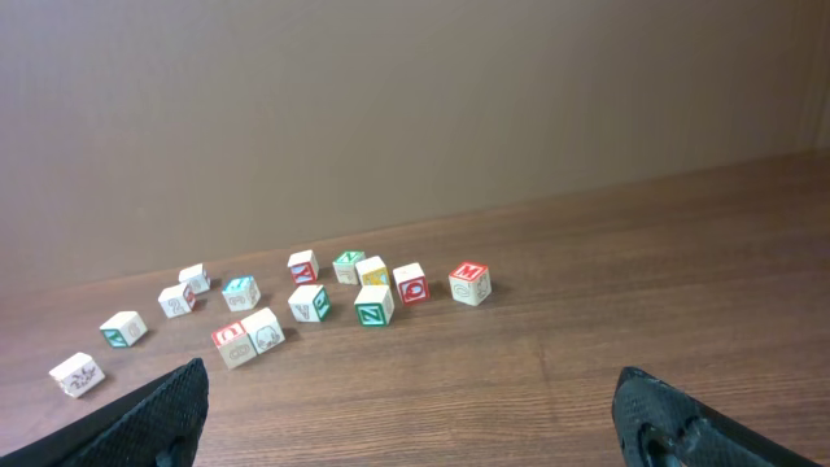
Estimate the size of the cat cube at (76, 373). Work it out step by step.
True size ~ 3.9 cm
Endpoints: (66, 359), (88, 389)
Size in the image = sqrt((88 - 66)**2 + (389 - 359)**2) = 37 px
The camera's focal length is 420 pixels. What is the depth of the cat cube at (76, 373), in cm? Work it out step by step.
Depth = focal length * true size / size in the image = 420 * 3.9 / 37 = 44.3 cm
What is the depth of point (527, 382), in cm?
32.7
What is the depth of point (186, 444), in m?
0.087
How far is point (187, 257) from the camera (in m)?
0.682
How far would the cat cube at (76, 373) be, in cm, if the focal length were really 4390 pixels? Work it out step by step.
Depth = focal length * true size / size in the image = 4390 * 3.9 / 37 = 462.7 cm
